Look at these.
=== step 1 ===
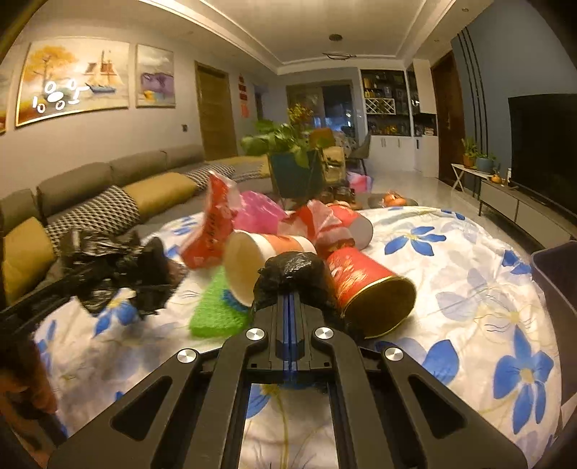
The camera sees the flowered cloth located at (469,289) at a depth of 0.17 meters.
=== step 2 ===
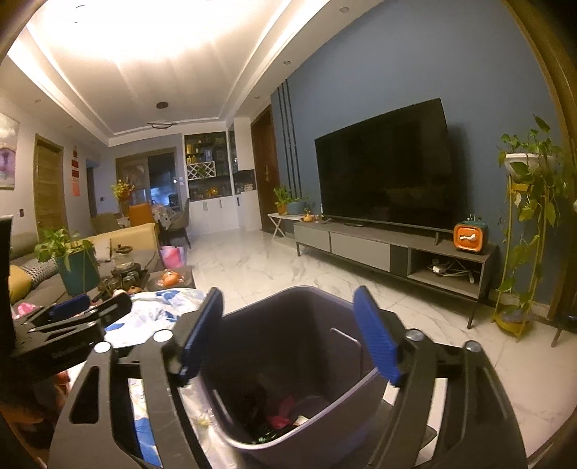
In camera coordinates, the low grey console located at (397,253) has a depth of 1.26 meters.
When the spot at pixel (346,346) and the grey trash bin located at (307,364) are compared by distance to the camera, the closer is the spot at pixel (346,346).
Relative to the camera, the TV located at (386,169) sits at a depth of 1.48 meters.
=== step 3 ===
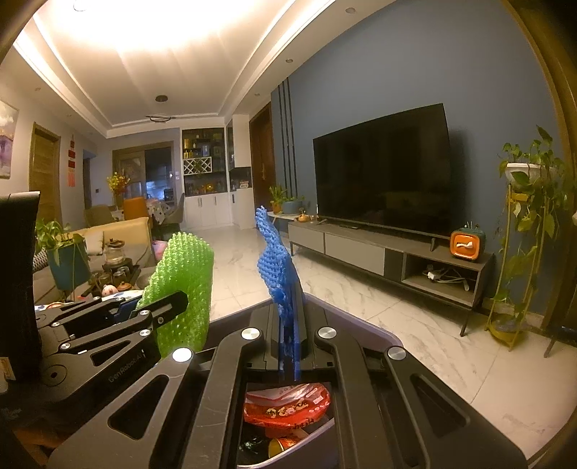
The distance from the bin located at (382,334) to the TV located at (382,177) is 1.51 meters.
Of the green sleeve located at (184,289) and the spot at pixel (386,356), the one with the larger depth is the green sleeve located at (184,289).
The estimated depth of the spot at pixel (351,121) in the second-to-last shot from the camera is 1.86 meters.
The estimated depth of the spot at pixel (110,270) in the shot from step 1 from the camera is 0.16 meters.
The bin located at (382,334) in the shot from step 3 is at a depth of 0.24 meters.
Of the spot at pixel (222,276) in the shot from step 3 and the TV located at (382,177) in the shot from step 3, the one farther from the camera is the spot at pixel (222,276) in the shot from step 3.
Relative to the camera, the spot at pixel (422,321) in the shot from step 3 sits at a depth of 1.04 meters.
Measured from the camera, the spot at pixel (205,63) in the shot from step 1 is 2.36 meters away.
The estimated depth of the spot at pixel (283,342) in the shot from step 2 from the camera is 0.36 meters.
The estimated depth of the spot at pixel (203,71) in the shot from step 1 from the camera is 2.44 meters.
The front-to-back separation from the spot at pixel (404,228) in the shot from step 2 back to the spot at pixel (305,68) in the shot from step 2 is 0.67 meters.
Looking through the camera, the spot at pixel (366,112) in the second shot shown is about 1.66 meters away.
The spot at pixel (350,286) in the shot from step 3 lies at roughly 1.61 meters from the camera.
